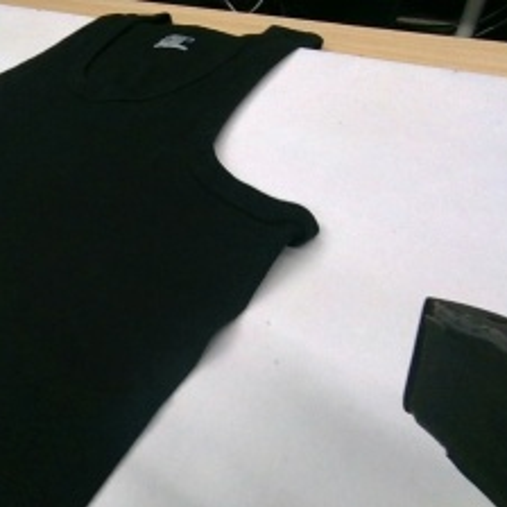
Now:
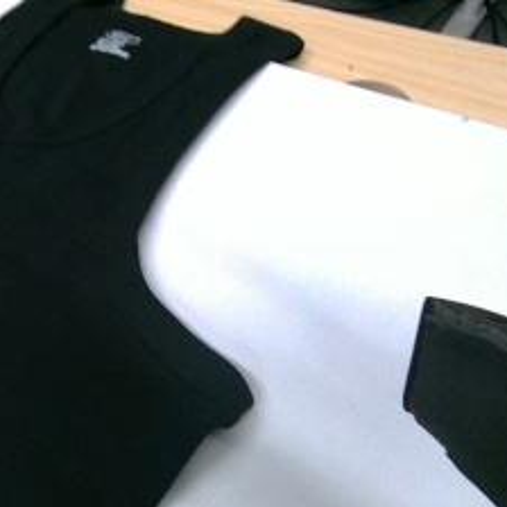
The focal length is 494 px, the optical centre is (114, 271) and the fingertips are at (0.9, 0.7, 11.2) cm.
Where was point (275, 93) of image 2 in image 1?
[306, 64]
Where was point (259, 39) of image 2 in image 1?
[287, 37]
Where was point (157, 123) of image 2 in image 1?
[216, 84]
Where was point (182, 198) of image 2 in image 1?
[244, 125]
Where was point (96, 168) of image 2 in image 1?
[172, 111]
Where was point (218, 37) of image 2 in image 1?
[255, 36]
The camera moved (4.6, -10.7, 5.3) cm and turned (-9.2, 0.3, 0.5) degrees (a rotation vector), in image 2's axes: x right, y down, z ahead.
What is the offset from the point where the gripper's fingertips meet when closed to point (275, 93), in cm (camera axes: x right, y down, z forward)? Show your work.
Same point in image 1: (306, 64)
Lens distortion: small
With the camera's turn undone = (306, 64) rotated by (9.2, -0.3, -0.5) degrees = (317, -38)
Disparity in y = -38 - 93 = -131 px
Pixels from centre = -38 - 271 = -309 px
Depth = (focal length × move down - pixels from centre × move ahead) / disparity = (494 × (-10.7) - (-309) × 5.3) / (-131) = (-5285.8 - (-1637.7)) / (-131) = -3648.1 / (-131) = 27.8 cm
Right of the camera = (x - centre x) × depth / focal length = (275 - 114) × 27.8 / 494 = 9.1 cm
Down from the camera = (y - centre y) × depth / focal length = (93 - 271) × 27.8 / 494 = -10.0 cm
Offset = (right, down, depth) - fingertips = (9.1, -10.0, 27.8) - (0.9, 0.7, 11.2) = (8.2, -10.7, 16.6) cm
Would the fingertips close on that exact spot? no
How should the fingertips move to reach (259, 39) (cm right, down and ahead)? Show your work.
Same point in image 1: (287, 37)
Lens distortion: small
With the camera's turn undone = (287, 37) rotated by (9.2, -0.3, -0.5) degrees = (298, -70)
Disparity in y = -70 - 39 = -109 px
Pixels from centre = -70 - 271 = -341 px
Depth = (focal length × move down - pixels from centre × move ahead) / disparity = (494 × (-10.7) - (-341) × 5.3) / (-109) = (-5285.8 - (-1807.3)) / (-109) = -3478.5 / (-109) = 31.9 cm
Right of the camera = (x - centre x) × depth / focal length = (259 - 114) × 31.9 / 494 = 9.4 cm
Down from the camera = (y - centre y) × depth / focal length = (39 - 271) × 31.9 / 494 = -15.0 cm
Offset = (right, down, depth) - fingertips = (9.4, -15.0, 31.9) - (0.9, 0.7, 11.2) = (8.5, -15.7, 20.7) cm
Would the fingertips close on that exact spot? no
